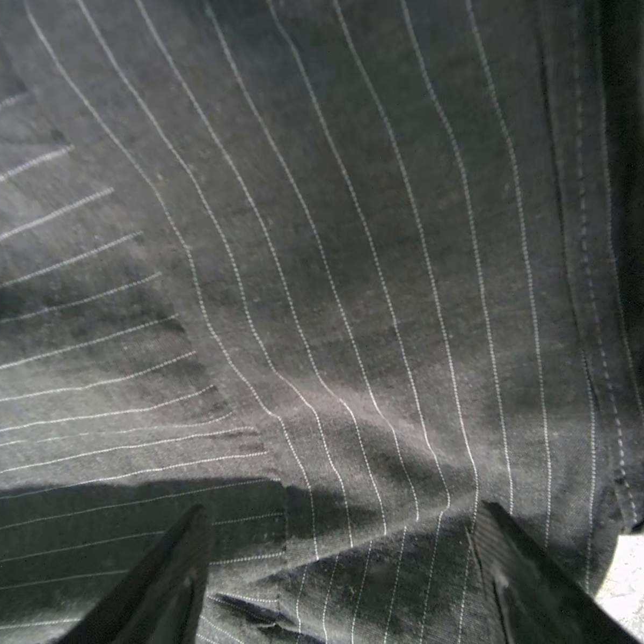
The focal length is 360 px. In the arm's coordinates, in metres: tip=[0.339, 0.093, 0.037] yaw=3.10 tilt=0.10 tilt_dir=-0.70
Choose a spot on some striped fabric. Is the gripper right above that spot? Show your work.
Striped fabric: pixel (310, 266)
Where the gripper would land: (338, 437)
Gap right in the picture ≈ -0.007 m
Gap up in the picture ≈ 0.056 m
Picture right, in the arm's axes = (cos(yaw), sin(yaw)) = (cos(3.10), sin(3.10)) = (-0.999, 0.042)
Picture up, in the arm's axes = (-sin(yaw), cos(yaw)) = (-0.042, -0.999)
Move = gap right × picture right + gap up × picture up = -0.007 × (-0.999, 0.042) + 0.056 × (-0.042, -0.999) = (0.005, -0.056) m
Goal = tip + move = (0.339, 0.093) + (0.005, -0.056) = (0.344, 0.037) m
Length of the move = √(0.005² + (-0.056)²) = 0.056 m
Lined up (within 0.02 m)? 0.056 ≥ 0.02, so no
